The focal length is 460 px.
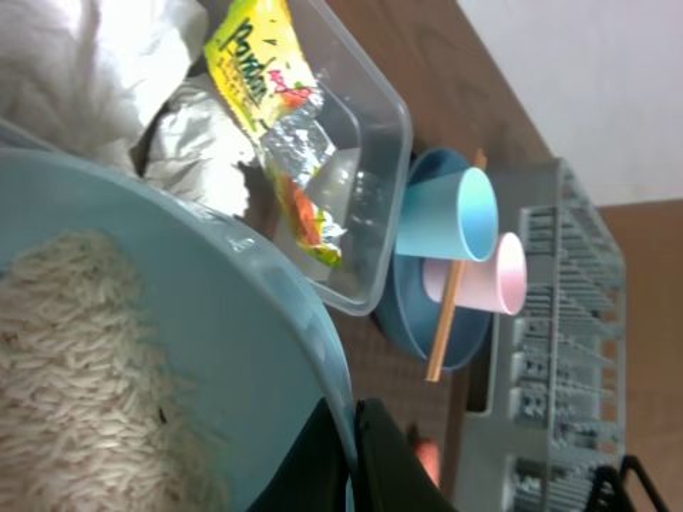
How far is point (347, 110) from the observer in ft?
0.94

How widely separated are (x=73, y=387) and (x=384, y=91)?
8.64 inches

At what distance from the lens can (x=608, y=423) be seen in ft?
2.78

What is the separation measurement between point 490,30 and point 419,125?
0.777 ft

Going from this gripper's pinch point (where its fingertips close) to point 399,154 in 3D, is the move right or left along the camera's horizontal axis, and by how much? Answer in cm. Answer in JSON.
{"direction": "right", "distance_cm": 3.5}

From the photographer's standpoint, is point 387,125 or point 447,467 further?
point 447,467

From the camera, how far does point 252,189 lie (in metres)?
0.30

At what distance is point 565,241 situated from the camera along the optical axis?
701 mm

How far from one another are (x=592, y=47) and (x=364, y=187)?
1.718ft

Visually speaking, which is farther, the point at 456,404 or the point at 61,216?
the point at 456,404

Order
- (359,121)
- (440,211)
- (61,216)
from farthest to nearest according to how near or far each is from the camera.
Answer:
(440,211) → (359,121) → (61,216)

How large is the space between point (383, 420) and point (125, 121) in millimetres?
179

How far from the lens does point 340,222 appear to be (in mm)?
277

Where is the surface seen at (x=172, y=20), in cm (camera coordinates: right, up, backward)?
(-7.4, 10.3, -20.1)

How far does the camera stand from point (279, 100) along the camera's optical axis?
0.24 m

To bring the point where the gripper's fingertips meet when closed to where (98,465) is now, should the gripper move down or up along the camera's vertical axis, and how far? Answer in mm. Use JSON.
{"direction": "down", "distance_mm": 20}

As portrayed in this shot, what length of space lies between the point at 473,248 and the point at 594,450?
2.148ft

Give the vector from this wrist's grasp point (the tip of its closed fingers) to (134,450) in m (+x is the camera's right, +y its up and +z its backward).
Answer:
(-0.054, -0.017, -0.025)

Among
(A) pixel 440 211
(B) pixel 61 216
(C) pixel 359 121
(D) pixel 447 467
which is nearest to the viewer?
(B) pixel 61 216

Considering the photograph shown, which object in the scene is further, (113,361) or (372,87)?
(372,87)

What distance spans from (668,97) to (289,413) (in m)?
0.82

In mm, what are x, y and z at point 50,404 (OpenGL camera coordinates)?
(-73, -37, -115)

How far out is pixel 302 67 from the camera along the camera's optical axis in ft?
0.79

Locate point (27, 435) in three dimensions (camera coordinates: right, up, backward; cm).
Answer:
(-7.7, -4.4, -11.3)

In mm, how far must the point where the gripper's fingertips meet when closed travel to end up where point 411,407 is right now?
381

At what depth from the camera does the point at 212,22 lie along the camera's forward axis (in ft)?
0.74

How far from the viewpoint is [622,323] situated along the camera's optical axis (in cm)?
89.7
